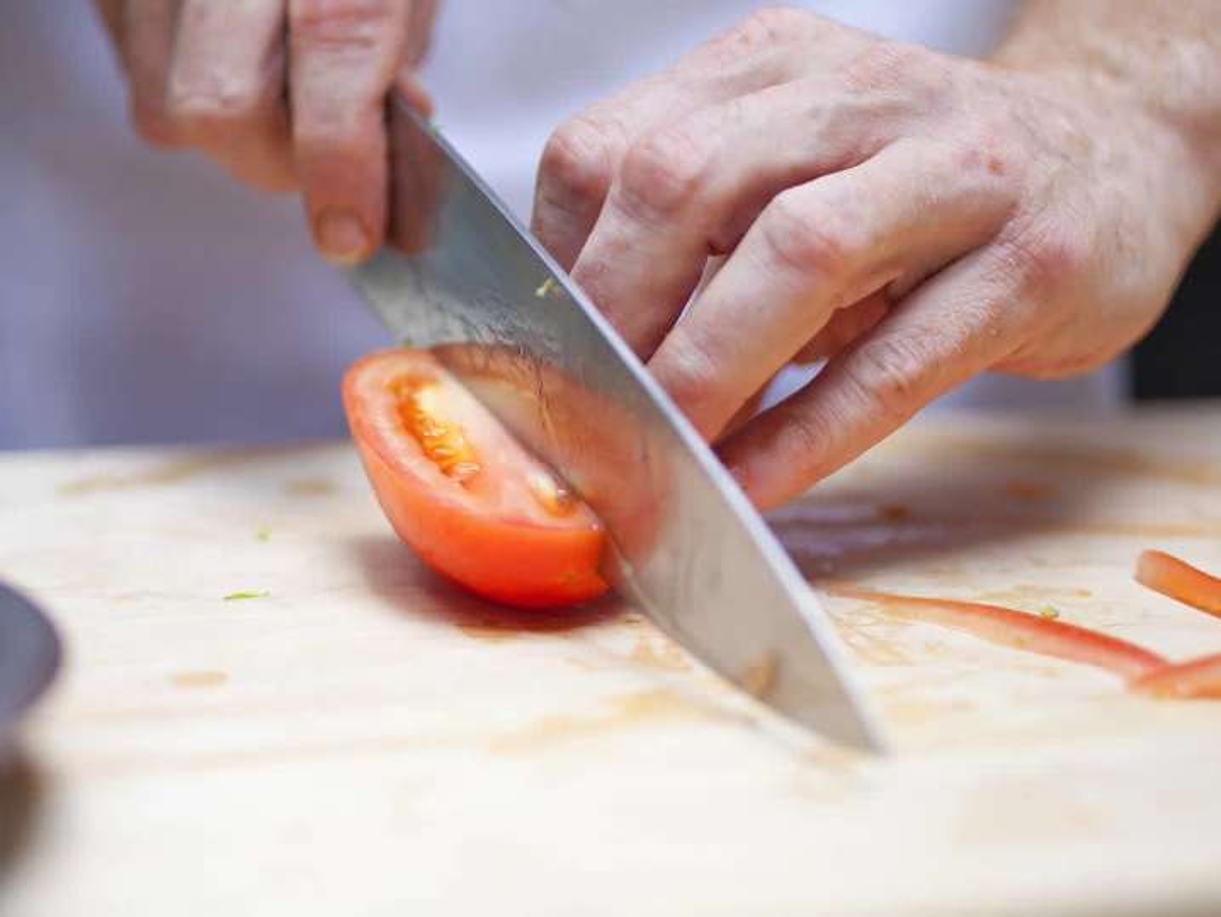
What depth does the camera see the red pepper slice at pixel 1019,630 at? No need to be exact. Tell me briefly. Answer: About 0.45 meters from the camera.
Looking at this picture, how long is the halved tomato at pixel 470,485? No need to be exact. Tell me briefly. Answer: Probably 0.07 meters.
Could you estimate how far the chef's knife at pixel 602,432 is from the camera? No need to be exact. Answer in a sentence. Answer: It's 0.46 meters away.
